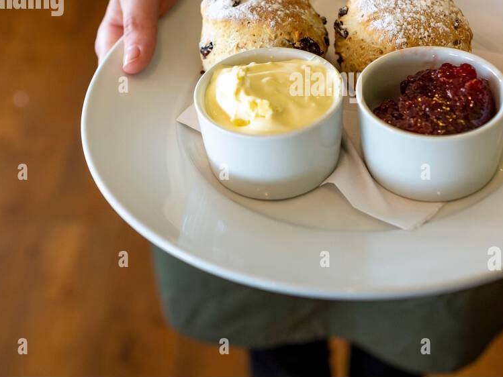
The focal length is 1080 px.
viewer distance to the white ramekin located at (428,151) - 0.527 metres
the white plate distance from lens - 0.535 metres
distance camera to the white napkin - 0.560 metres
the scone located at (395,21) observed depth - 0.587 metres
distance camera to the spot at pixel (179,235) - 0.510 metres
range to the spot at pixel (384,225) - 0.529 metres
